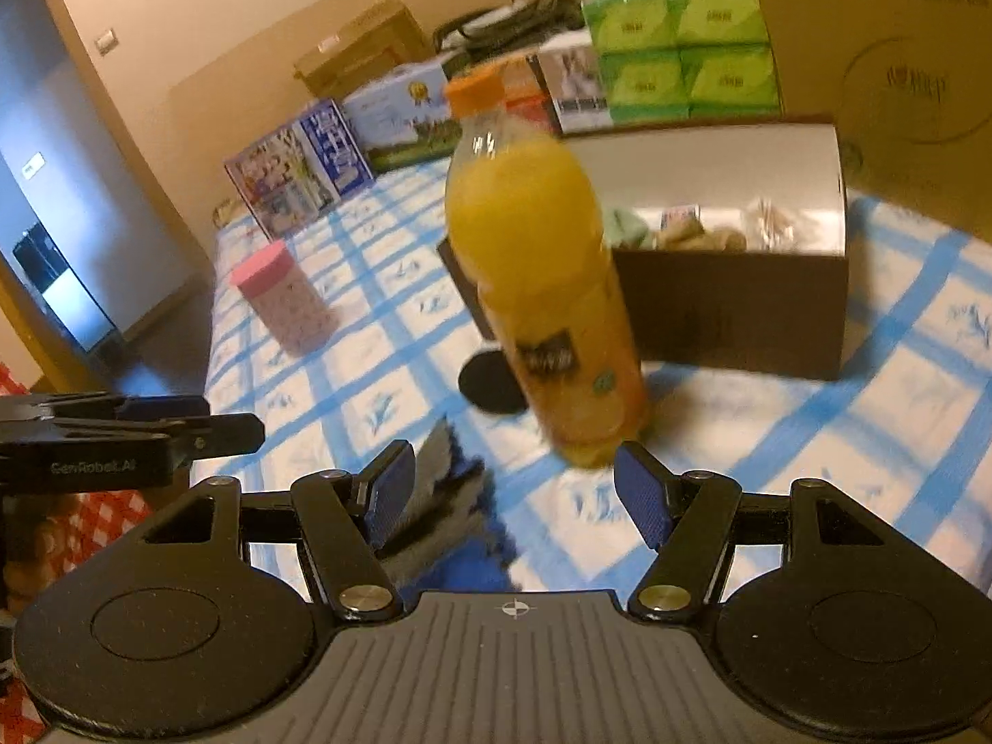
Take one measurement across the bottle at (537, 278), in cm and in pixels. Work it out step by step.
Actual size ≈ 8.3 cm
Endpoints: (481, 307), (607, 244)
Size in pixels = √((607 − 481)² + (307 − 244)²) = 141 px
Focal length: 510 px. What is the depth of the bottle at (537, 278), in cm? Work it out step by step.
Depth = focal length × actual size ÷ size in pixels = 510 × 8.3 ÷ 141 = 30.0 cm
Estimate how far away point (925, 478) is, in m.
0.241
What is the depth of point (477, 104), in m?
0.239
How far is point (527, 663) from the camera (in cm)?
4.6
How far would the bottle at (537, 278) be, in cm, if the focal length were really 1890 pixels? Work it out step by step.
Depth = focal length × actual size ÷ size in pixels = 1890 × 8.3 ÷ 141 = 111.3 cm
